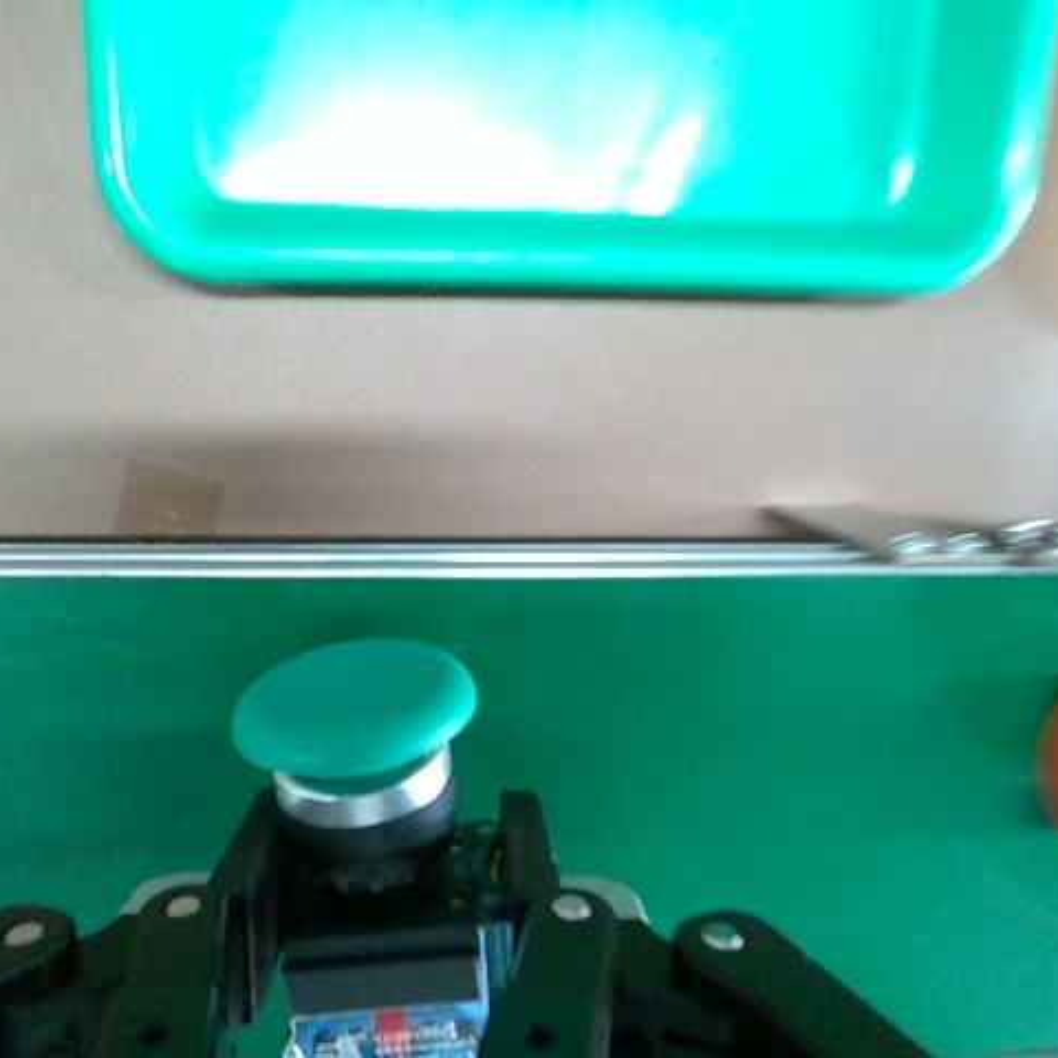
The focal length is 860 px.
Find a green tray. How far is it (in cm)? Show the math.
Location: (411, 247)
Edge pixels: (93, 148), (1043, 148)
Size in the image = 1043 − 93 = 950 px
Real size ≈ 25.5 cm
Depth = focal length × real size / size in the image = 860 × 25.5 / 950 = 23.1 cm
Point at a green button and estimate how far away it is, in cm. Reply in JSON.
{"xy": [358, 741], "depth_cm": 13.4}
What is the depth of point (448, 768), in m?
0.142
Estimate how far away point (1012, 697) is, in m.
0.222
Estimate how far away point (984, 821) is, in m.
0.230
